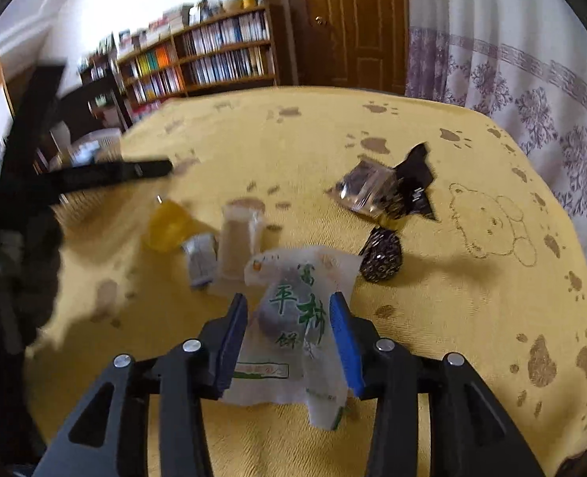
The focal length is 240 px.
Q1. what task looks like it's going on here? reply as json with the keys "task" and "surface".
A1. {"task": "picking up small wrapped items", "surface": "table"}

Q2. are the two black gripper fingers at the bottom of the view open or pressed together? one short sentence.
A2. they're open, with a gap between them.

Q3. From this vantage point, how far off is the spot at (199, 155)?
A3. 300 millimetres

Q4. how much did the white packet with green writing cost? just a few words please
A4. can't tell from a photo

